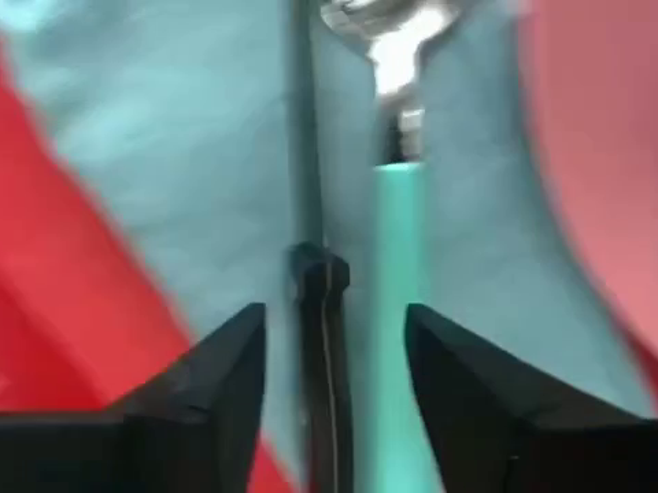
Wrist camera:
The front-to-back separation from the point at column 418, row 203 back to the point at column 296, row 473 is 2.6 centimetres.
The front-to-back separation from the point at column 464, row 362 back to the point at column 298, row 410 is 6.4 centimetres.
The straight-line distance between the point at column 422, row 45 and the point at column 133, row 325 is 11.6 centimetres.
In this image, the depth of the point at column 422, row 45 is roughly 11.3 centimetres.
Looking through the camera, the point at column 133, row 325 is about 13.5 centimetres away.
